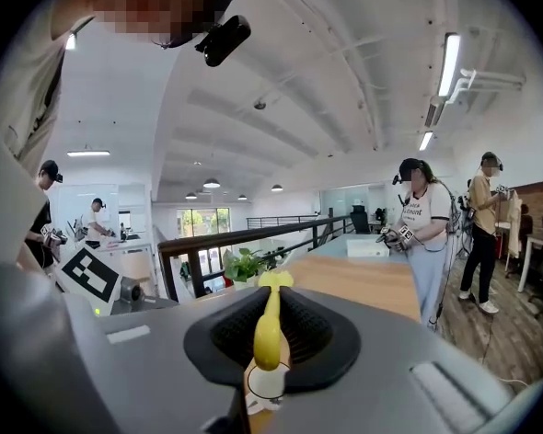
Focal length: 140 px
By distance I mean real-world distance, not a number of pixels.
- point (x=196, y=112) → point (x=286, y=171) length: 4.53 m
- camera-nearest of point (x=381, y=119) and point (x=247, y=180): Point (x=381, y=119)
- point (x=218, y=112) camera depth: 2.62 m
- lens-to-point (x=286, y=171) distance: 6.34 m
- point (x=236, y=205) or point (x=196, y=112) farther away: Point (x=236, y=205)
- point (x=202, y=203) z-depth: 6.08 m
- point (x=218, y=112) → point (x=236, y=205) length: 4.54 m
